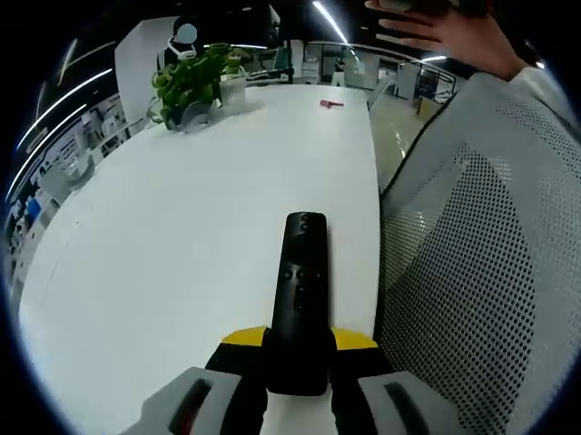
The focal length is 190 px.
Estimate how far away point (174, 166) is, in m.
0.298
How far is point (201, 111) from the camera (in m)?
0.413
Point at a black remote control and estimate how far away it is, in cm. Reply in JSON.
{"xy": [300, 342], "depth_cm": 10.2}
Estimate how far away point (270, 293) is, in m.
0.146
